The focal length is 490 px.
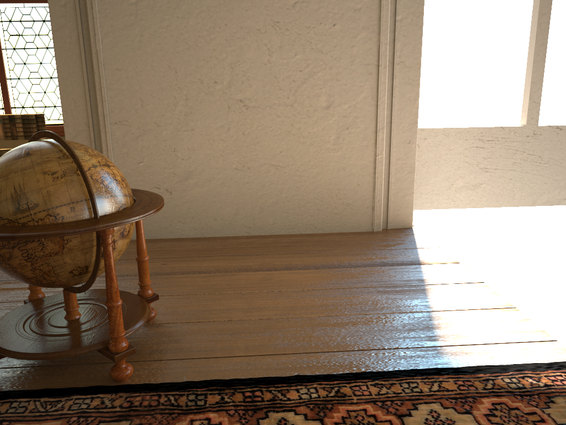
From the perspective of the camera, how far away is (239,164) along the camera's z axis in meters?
5.62

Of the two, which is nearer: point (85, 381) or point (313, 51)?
point (85, 381)

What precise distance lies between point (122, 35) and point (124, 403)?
13.1ft

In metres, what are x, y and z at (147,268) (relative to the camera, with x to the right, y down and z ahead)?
(-0.98, 0.34, 3.56)

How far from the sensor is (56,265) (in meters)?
2.72

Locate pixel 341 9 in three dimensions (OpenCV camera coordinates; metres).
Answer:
(0.63, -2.29, 5.27)

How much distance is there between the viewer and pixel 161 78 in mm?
5324

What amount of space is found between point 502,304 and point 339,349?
1.51 m

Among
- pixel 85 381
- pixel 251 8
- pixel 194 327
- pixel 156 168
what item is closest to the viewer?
pixel 85 381

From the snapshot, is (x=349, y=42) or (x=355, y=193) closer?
(x=349, y=42)

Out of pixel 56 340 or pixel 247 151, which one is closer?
pixel 56 340

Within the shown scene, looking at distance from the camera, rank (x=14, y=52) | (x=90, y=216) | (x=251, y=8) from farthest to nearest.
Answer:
(x=14, y=52)
(x=251, y=8)
(x=90, y=216)

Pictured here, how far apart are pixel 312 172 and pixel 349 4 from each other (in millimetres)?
1845

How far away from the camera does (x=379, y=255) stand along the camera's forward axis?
199 inches

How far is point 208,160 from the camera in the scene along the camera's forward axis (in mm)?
5579

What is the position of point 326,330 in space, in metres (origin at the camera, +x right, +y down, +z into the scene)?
(0.31, 0.77, 3.49)

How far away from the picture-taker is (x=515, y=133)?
22.2 ft

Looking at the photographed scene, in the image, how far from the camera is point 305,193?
227 inches

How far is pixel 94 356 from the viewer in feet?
10.5

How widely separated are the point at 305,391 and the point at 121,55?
4137 millimetres

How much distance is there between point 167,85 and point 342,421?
4.11 metres

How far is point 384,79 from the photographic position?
549 centimetres

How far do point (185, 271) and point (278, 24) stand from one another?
9.18 feet
